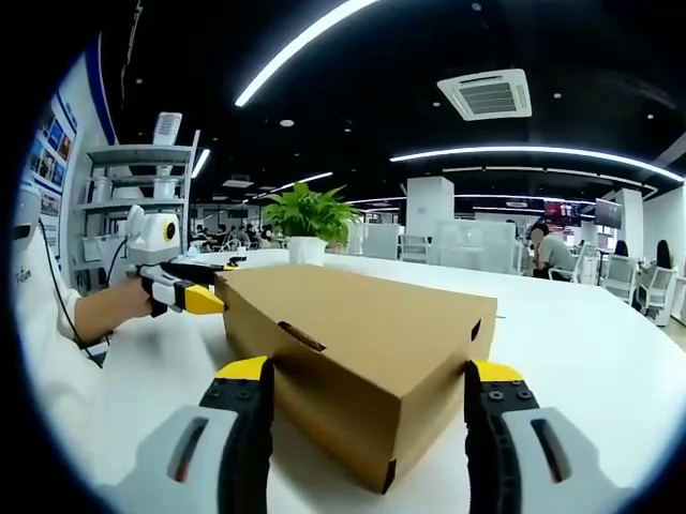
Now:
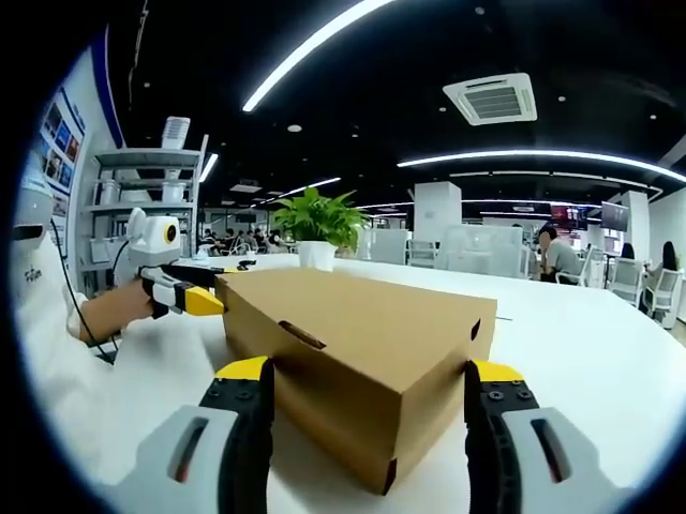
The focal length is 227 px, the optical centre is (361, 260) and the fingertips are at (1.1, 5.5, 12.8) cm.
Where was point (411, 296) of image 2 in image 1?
[407, 293]
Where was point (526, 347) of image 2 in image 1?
[521, 347]
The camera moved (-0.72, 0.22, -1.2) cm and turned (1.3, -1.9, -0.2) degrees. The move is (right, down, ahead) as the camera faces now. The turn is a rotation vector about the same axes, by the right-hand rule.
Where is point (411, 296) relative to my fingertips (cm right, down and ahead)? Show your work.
In image 1: (407, 293)
Lens distortion: small
Without the rotation = (407, 293) rotated by (-1.3, 1.9, 0.2) degrees = (415, 299)
Shift in x = 415 - 411 = 4 px, too small to triangulate
Depth by eye: about 17.1 cm
Right of the camera = (x - centre x) * depth / focal length = (411 - 361) * 17.1 / 227 = 3.8 cm
Down from the camera = (y - centre y) * depth / focal length = (296 - 260) * 17.1 / 227 = 2.7 cm
Offset = (right, down, depth) - fingertips = (3.8, 2.7, 17.1) - (1.1, 5.5, 12.8) = (2.7, -2.8, 4.3) cm
If I closed now, would that point be between the fingertips? no
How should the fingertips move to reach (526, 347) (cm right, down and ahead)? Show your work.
In image 1: (521, 347)
Lens distortion: too large to triangulate
Depth by eye: about 24.1 cm
Right of the camera: about 23.7 cm
Down from the camera: about 12.4 cm
Offset = (right, down, depth) - fingertips = (23.7, 12.4, 24.1) - (1.1, 5.5, 12.8) = (22.6, 6.9, 11.3) cm
If I closed now, would that point be between the fingertips? no
